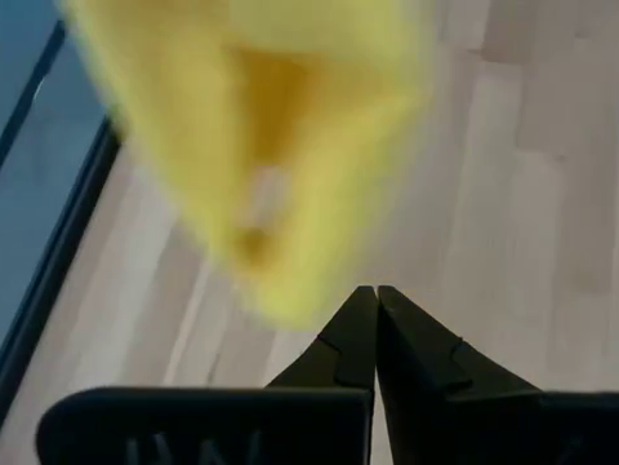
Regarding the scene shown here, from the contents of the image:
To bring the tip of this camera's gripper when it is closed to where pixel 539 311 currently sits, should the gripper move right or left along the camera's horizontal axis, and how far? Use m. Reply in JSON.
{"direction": "right", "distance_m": 0.183}

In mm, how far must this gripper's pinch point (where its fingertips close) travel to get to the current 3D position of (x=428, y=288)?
284

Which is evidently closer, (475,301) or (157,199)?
(475,301)

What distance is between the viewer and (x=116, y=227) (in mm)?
464

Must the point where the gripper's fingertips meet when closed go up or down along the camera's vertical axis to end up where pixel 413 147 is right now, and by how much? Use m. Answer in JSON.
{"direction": "up", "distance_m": 0.106}

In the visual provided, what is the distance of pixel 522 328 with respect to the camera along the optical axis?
347mm

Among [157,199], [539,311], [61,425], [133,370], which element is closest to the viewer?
[61,425]

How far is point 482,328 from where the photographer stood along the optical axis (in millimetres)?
354

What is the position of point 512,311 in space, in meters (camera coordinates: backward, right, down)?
(-0.353, 0.178, 0.070)

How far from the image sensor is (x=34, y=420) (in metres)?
0.414

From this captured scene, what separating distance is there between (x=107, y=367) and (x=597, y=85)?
22.11 inches

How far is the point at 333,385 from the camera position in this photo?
0.059 metres

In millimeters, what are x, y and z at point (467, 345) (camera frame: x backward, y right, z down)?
(-68, 27, 19)

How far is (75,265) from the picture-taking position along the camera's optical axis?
0.460 m

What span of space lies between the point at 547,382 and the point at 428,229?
0.539 feet

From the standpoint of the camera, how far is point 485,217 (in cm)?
38.4

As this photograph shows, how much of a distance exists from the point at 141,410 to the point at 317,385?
0.029 metres

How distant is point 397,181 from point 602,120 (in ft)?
0.685

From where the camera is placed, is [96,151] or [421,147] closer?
[421,147]

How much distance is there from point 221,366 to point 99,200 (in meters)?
0.237

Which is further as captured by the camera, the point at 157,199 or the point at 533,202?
the point at 157,199

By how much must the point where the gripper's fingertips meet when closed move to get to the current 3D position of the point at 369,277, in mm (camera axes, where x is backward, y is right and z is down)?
(-281, 40, 22)

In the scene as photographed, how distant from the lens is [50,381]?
42.4 centimetres

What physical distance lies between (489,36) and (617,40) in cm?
12.8

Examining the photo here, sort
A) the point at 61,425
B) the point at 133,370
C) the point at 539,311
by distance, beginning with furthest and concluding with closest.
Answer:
the point at 133,370 → the point at 539,311 → the point at 61,425

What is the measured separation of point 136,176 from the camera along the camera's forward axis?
48.1 centimetres

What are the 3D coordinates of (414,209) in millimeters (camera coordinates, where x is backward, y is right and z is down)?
(-401, 103, -22)
